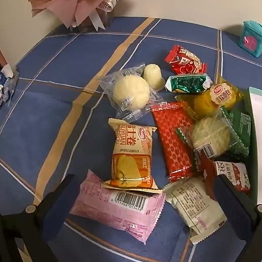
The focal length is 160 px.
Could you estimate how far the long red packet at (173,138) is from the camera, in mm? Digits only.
204
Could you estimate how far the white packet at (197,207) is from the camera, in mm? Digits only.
151
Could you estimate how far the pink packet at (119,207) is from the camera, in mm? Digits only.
149
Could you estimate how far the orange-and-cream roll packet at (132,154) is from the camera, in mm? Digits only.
174
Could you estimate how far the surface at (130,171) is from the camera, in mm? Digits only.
162
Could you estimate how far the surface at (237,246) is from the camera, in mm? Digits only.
125
